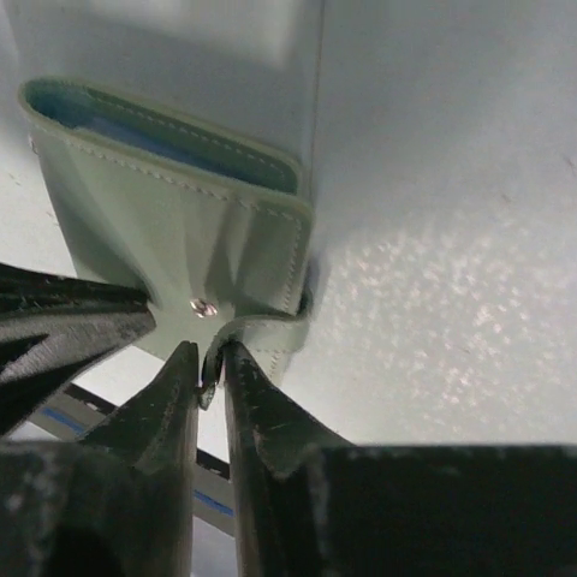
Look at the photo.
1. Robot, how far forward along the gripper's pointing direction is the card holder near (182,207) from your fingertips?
0.5 in.
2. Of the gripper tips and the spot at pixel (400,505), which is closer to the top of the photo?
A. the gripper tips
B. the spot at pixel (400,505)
A
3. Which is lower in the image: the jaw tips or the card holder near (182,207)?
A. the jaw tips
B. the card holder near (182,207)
A
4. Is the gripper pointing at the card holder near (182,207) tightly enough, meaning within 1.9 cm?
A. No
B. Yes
A
